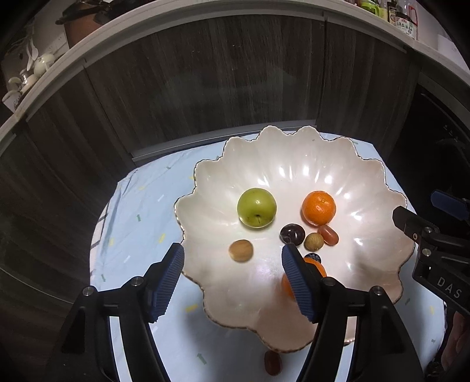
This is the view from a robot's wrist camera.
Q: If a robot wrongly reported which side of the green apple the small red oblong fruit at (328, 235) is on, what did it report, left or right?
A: left
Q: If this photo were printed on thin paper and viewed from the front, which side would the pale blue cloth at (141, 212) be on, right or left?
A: left
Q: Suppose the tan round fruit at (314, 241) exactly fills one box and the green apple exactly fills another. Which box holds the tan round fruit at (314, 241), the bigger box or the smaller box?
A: the smaller box
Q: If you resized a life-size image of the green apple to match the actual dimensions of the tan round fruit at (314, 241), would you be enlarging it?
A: no
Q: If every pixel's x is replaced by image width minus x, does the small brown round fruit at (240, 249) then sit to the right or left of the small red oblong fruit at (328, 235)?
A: right
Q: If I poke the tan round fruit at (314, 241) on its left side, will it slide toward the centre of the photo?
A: no
